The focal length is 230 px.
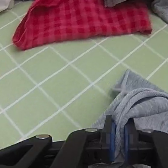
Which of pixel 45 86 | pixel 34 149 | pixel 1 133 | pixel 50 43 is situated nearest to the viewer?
pixel 34 149

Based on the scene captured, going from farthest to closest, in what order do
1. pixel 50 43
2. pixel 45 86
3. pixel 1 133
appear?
pixel 50 43 → pixel 45 86 → pixel 1 133

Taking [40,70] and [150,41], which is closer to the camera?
[40,70]

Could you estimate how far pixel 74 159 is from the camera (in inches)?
3.16

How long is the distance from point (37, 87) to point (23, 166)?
6.64 inches

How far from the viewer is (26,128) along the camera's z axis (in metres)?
0.211

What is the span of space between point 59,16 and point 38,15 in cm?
2.8

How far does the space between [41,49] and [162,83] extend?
0.490ft

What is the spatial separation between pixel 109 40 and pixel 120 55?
0.029 meters

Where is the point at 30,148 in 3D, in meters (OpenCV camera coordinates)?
(-0.022, 0.027, 0.089)

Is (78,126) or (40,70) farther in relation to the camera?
(40,70)

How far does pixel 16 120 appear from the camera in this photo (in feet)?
0.706

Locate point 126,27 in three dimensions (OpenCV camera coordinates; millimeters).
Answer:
(55, -74, 286)

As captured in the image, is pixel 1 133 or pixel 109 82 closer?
pixel 1 133

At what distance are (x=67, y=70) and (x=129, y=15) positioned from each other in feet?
0.373

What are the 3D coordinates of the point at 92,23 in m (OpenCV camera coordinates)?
(0.009, -0.075, 0.277)

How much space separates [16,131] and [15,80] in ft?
0.200

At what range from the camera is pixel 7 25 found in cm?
29.4

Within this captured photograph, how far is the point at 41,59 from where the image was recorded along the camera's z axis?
0.261m

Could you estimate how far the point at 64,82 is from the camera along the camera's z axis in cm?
24.3

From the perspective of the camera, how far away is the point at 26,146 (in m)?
0.092

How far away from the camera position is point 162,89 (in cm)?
24.0

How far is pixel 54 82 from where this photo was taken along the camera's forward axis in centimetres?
24.3
